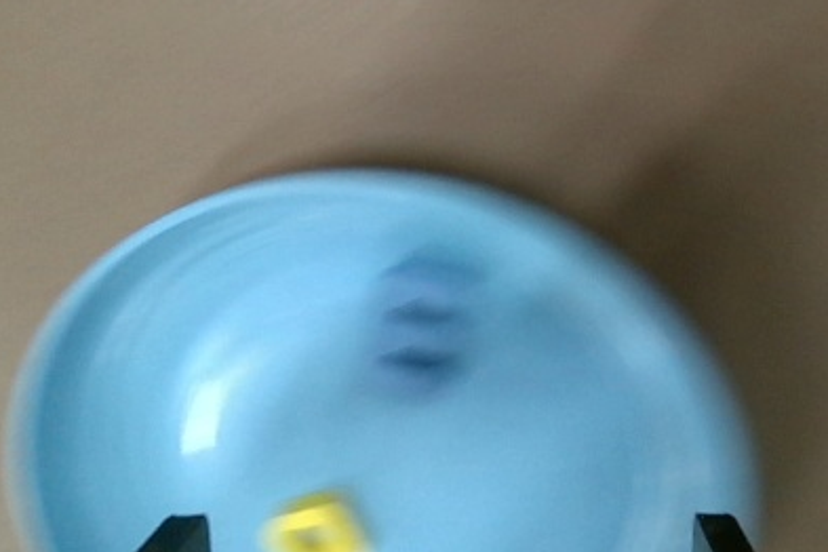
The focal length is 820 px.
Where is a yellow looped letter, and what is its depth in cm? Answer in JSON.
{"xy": [317, 534], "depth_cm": 24.7}
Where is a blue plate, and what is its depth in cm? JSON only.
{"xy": [119, 342], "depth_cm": 22.5}
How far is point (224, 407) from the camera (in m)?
0.238
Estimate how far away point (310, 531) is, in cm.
24.7
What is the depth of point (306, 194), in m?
0.193
